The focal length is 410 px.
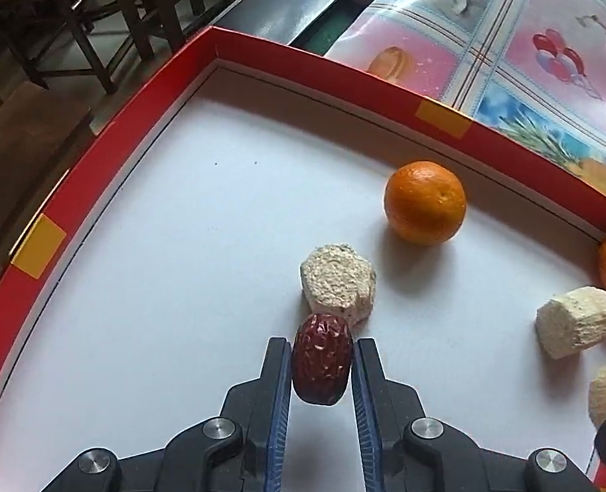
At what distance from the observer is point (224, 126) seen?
0.192m

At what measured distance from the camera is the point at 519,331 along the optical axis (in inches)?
6.08

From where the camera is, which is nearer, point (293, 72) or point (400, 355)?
point (400, 355)

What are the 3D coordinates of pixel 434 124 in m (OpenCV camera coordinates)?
(0.060, -0.056, 0.177)

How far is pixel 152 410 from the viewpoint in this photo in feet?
0.468

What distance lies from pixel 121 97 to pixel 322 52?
122.1 centimetres

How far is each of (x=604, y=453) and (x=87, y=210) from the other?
22.0 centimetres

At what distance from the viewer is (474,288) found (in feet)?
0.529

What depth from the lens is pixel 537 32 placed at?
21.5 cm

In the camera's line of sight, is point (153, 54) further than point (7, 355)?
Yes

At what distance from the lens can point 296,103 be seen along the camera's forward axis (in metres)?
0.197

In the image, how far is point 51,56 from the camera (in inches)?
50.54

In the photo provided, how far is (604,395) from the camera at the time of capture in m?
0.096

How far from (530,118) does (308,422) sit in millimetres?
204

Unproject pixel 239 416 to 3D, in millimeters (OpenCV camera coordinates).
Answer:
(-15, 38, 86)

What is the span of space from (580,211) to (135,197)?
0.700ft

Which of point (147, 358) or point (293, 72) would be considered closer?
point (147, 358)

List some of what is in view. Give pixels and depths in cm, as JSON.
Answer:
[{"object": "beige chunk", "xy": [339, 282], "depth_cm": 14.1}, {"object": "dark red date", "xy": [322, 360], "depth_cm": 11.4}, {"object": "red tray", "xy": [72, 194], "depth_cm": 15.5}]
